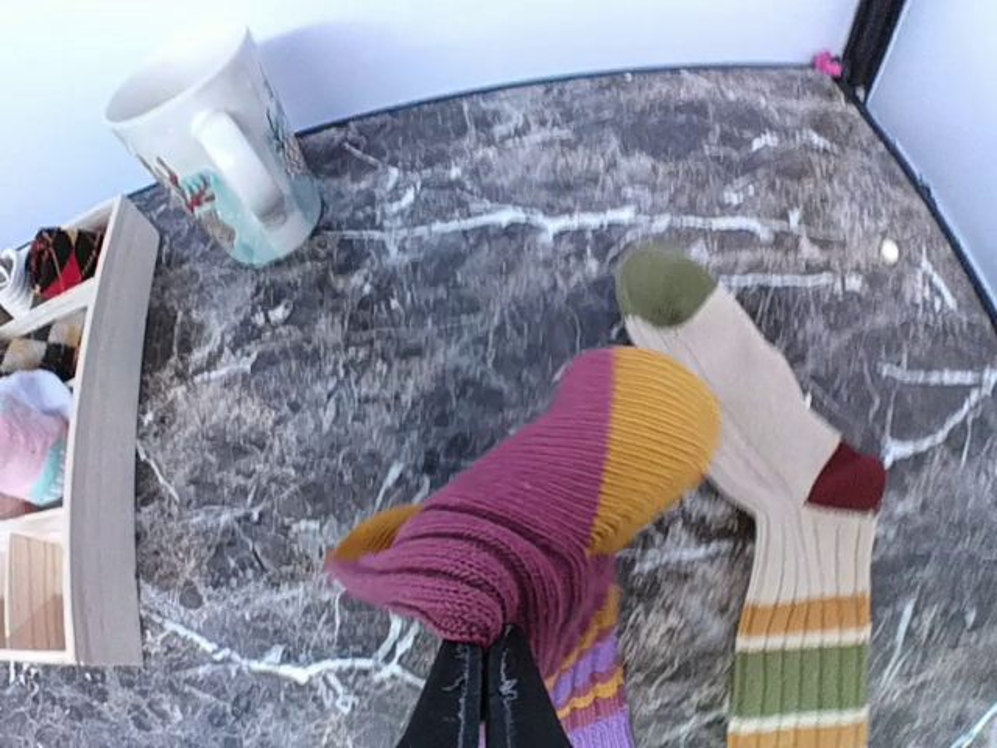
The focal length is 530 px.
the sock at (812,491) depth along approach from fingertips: 10.7 cm
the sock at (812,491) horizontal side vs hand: right
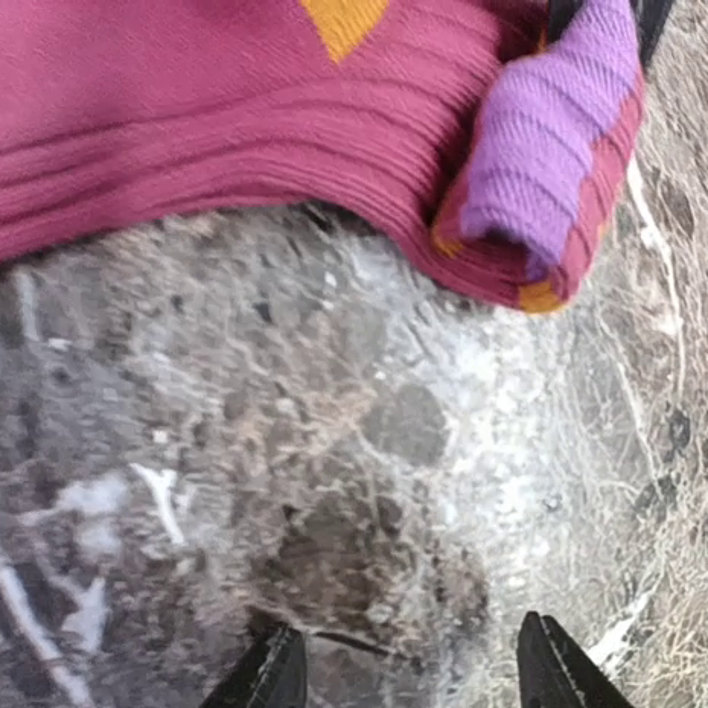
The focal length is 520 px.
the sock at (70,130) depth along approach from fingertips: 2.9 cm
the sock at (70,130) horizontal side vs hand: left
